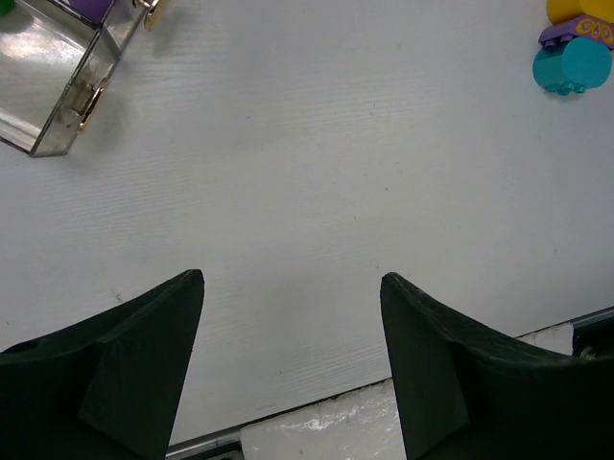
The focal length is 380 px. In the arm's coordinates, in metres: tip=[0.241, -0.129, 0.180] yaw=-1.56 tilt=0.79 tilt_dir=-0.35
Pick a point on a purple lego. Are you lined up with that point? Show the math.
Purple lego: at (587, 26)
Going straight down, the gripper lands at: (228, 227)
Offset right in the picture ≈ 0.315 m
Offset up in the picture ≈ 0.177 m
Picture right, in the arm's axes = (cos(yaw), sin(yaw)) = (cos(-1.56), sin(-1.56)) = (0.011, -1.000)
Picture up, in the arm's axes = (-sin(yaw), cos(yaw)) = (1.000, 0.011)
Move = offset right × picture right + offset up × picture up = 0.315 × (0.011, -1.000) + 0.177 × (1.000, 0.011) = (0.180, -0.313) m
Goal = tip + move = (0.241, -0.129) + (0.180, -0.313) = (0.421, -0.442) m
Distance to move = √(0.180² + (-0.313)²) = 0.361 m
Lined up (within 0.02 m)? 0.361 ≥ 0.02, so no
